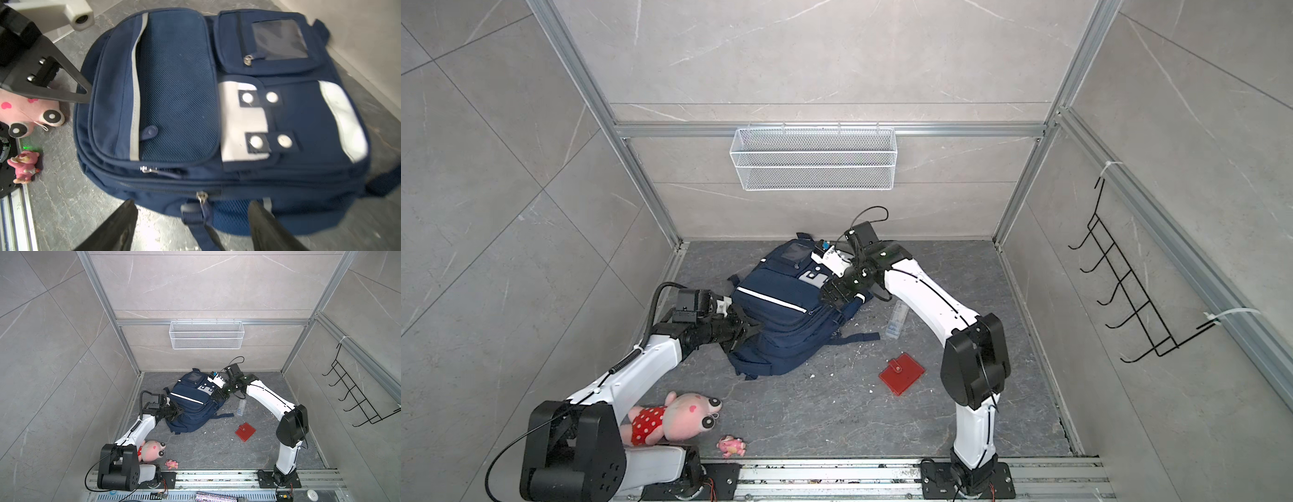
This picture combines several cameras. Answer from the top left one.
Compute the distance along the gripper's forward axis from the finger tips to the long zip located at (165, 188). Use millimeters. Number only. 52
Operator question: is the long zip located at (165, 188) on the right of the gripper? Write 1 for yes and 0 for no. 0
